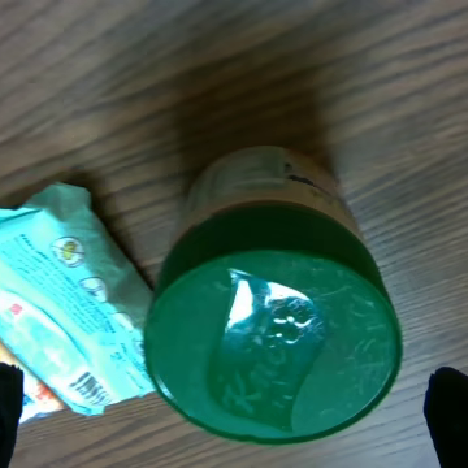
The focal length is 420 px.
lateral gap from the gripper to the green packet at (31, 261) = Left 8 centimetres
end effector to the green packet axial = 7 centimetres
